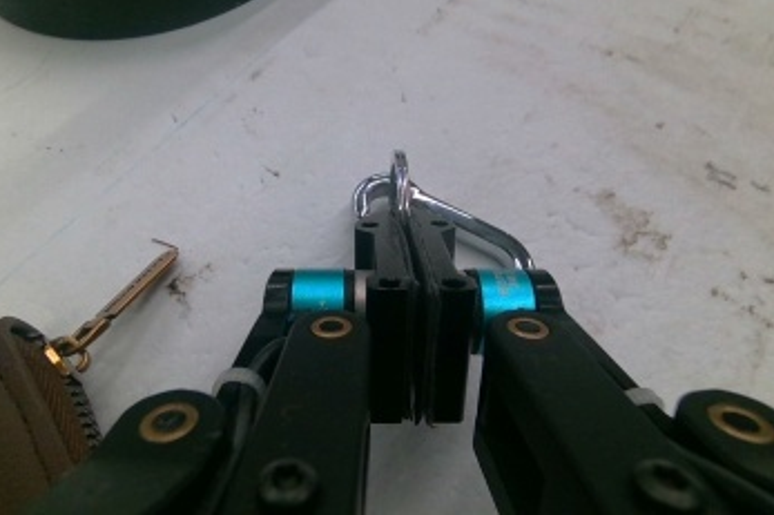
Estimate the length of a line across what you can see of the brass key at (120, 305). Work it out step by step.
Actual size ≈ 3.9 cm
Edges: (56, 366), (178, 252)
Size in the image = √((178 - 56)² + (366 - 252)²) = 167 px
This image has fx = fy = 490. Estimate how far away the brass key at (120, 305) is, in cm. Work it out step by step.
Depth = focal length · actual size / size in the image = 490 · 3.9 / 167 = 11.4 cm
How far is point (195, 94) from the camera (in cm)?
15.5
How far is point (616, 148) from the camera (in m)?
0.14
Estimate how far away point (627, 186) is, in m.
0.13
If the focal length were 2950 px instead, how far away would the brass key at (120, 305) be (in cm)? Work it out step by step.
Depth = focal length · actual size / size in the image = 2950 · 3.9 / 167 = 68.9 cm
